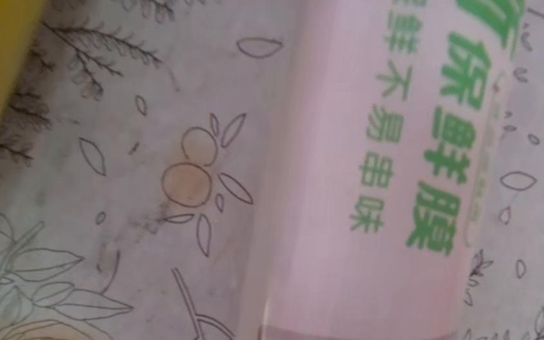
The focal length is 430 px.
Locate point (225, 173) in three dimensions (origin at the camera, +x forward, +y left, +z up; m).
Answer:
(0.125, 0.012, -0.002)

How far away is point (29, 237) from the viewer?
0.127 meters

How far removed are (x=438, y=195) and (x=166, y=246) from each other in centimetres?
7.8

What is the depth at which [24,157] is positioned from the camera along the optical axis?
129mm

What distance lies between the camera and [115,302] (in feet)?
0.407

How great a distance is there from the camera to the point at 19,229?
12.8 centimetres

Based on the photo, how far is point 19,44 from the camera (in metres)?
0.117

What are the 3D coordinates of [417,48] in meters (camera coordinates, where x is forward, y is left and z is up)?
(0.076, -0.025, 0.019)

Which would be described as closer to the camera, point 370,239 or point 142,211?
point 370,239

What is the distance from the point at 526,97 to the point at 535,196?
2.7cm

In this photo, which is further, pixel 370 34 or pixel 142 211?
pixel 142 211

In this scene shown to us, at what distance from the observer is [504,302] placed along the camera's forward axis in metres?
0.115

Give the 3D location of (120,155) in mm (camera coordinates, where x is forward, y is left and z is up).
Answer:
(127, 38, 2)

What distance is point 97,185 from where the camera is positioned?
5.00 inches

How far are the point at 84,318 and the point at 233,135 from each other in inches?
2.41

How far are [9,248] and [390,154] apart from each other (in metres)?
0.105

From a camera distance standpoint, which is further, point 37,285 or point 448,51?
point 37,285

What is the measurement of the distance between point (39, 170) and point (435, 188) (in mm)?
103

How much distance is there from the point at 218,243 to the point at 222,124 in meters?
0.030

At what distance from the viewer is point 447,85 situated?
0.076m

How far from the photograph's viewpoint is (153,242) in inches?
4.91
